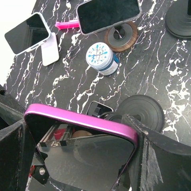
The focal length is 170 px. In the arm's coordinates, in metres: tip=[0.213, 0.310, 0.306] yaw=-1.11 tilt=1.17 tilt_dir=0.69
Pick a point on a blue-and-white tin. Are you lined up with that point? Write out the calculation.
Blue-and-white tin: pixel (102, 58)
Where the gripper would land, going straight down: (81, 117)
Offset right in the picture ≈ -0.073 m (as if seen from straight overhead; perspective puts the point's pixel right of the landing spot)
Offset up in the picture ≈ 0.166 m
Picture right, in the arm's axes = (cos(yaw), sin(yaw)) = (cos(-1.11), sin(-1.11)) = (0.445, -0.896)
Picture up, in the arm's axes = (-sin(yaw), cos(yaw)) = (0.896, 0.445)
Move = offset right × picture right + offset up × picture up = -0.073 × (0.445, -0.896) + 0.166 × (0.896, 0.445) = (0.116, 0.139) m
New position = tip + move = (0.213, 0.310) + (0.116, 0.139) = (0.329, 0.449) m
Length of the move = √(0.116² + 0.139²) = 0.181 m
Lined up (within 0.02 m)? 0.181 ≥ 0.02, so no
